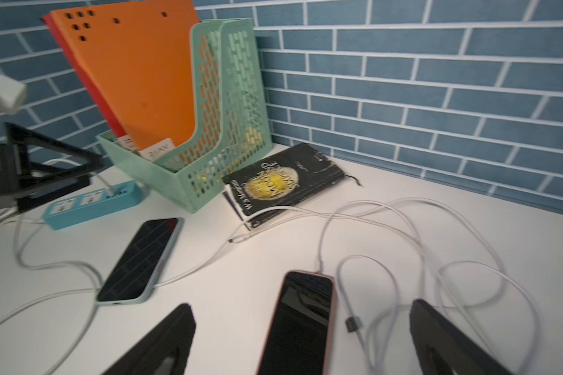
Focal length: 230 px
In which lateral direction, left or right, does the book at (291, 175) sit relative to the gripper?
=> left
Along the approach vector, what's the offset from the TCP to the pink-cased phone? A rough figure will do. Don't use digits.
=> fifteen centimetres
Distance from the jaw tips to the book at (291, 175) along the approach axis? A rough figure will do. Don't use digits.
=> thirty-seven centimetres
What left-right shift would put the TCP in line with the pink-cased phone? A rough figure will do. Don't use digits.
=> right: five centimetres
